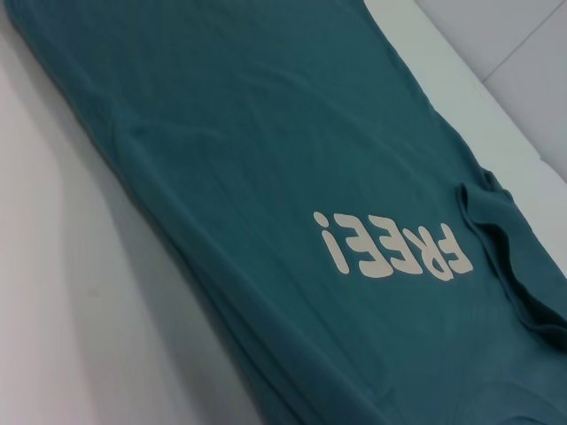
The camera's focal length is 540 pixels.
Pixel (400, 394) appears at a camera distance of 30.0 cm.
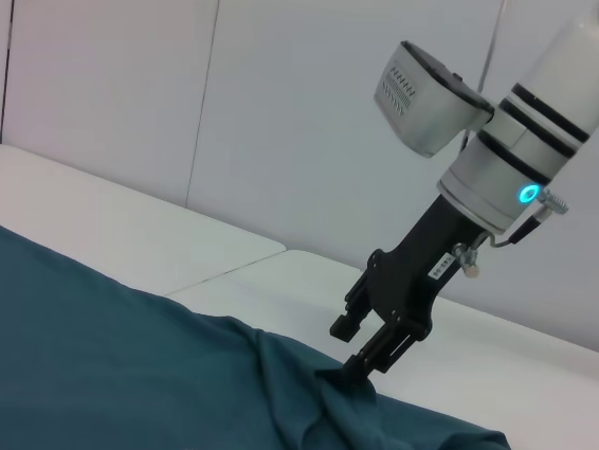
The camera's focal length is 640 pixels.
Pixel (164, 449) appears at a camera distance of 40.7 cm.
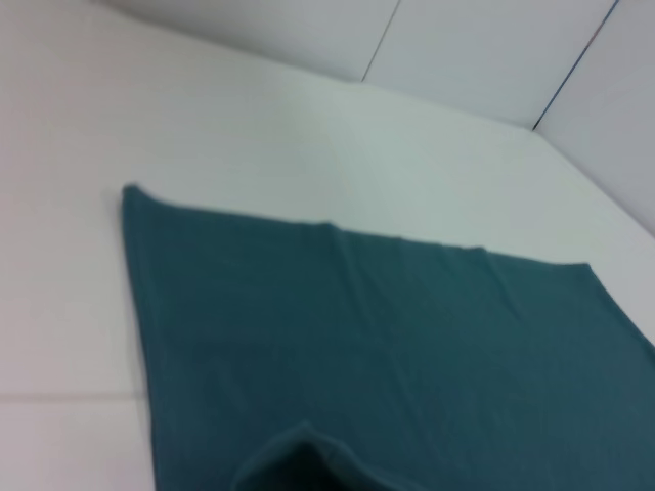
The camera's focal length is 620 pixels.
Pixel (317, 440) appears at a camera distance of 36.7 cm.
